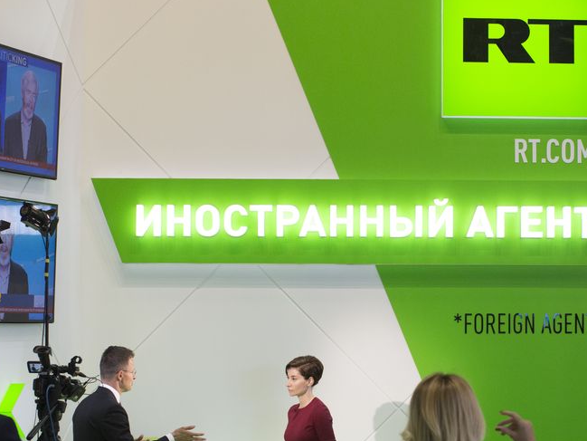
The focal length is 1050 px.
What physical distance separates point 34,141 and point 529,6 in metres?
2.86

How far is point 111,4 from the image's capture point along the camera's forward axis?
6.21 m

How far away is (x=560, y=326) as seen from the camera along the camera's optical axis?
231 inches

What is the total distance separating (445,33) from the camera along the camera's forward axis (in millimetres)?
5961

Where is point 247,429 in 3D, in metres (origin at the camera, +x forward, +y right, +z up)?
(5.99, -0.26, -1.19)

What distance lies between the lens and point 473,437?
236cm

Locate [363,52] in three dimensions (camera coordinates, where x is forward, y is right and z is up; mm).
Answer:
(6067, 404, 972)

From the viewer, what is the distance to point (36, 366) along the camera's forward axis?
5.26 meters

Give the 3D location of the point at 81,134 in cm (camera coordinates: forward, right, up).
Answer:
(618, -122, 49)

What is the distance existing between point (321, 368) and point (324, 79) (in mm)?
1662

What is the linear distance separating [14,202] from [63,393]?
1416 mm

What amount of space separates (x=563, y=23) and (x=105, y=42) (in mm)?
2639

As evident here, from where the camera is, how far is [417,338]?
5932mm

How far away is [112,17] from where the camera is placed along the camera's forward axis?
6201 millimetres

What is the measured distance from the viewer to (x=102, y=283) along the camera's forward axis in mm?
6099

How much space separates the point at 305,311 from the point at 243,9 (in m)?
1.78

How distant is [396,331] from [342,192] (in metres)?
0.85

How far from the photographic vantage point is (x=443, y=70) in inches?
235
